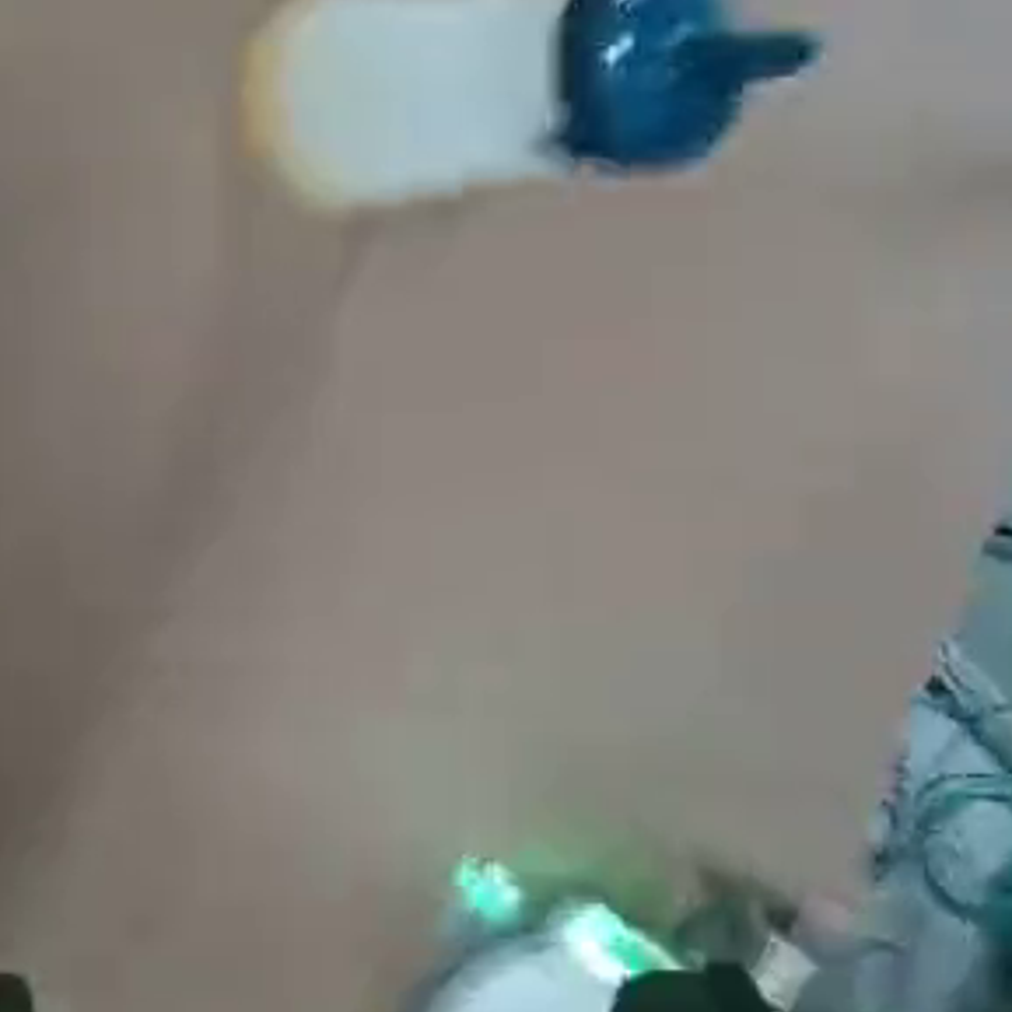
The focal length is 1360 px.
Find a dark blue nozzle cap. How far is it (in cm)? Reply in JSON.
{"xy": [660, 75], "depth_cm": 34.3}
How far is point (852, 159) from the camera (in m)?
0.667
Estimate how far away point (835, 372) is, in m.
0.689
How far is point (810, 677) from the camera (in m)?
0.728
